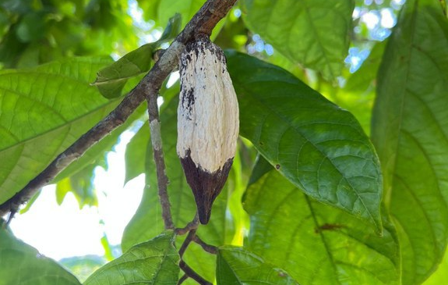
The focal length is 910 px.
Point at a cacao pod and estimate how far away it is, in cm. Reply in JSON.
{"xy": [206, 122], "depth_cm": 69.6}
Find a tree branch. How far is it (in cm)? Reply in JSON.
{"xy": [159, 159], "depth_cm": 76.7}
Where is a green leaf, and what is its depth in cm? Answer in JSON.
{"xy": [307, 137], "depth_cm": 84.1}
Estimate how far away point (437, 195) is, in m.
0.96
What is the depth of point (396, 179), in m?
0.99
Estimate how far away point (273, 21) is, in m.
1.02
